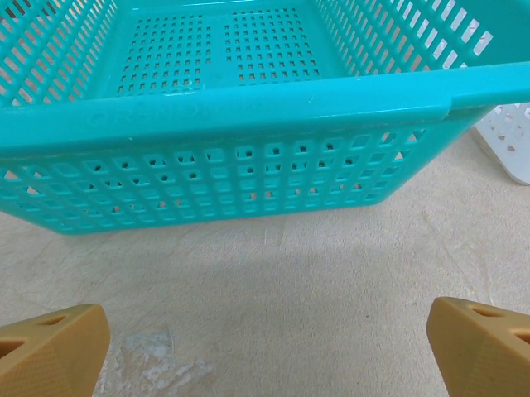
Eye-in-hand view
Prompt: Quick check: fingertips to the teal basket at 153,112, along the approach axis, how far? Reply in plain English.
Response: Looks like 1.3 cm.

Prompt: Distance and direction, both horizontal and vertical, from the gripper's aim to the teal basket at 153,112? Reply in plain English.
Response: Shift it 2.8 cm to the left and 5.5 cm up.

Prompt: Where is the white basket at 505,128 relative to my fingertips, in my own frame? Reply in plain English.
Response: 16.1 cm to the right, 1.9 cm up and 14.3 cm forward.

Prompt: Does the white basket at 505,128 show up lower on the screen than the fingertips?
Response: No.

